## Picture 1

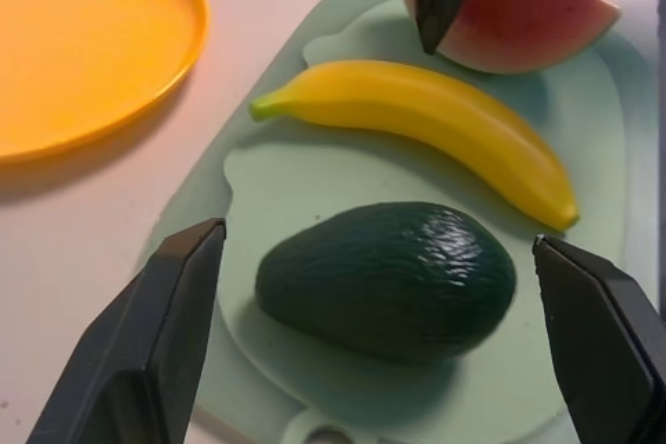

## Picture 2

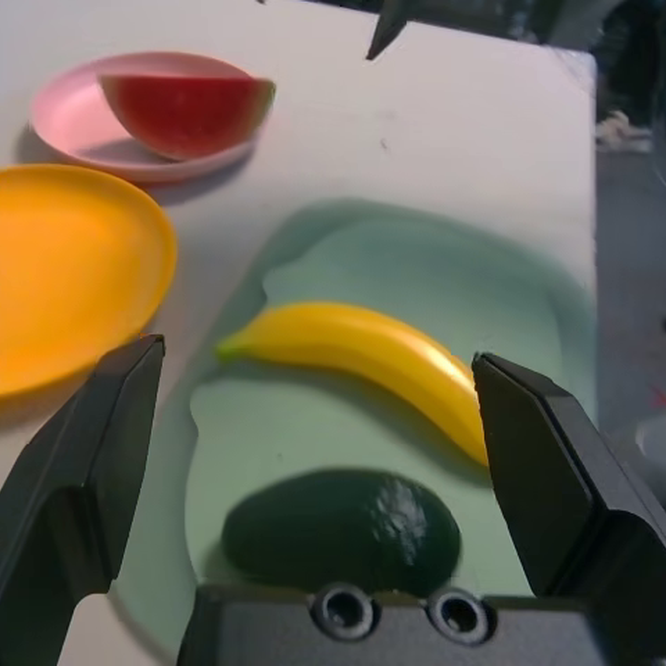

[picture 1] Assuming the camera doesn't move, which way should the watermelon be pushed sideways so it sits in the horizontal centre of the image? left
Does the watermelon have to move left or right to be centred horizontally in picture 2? right
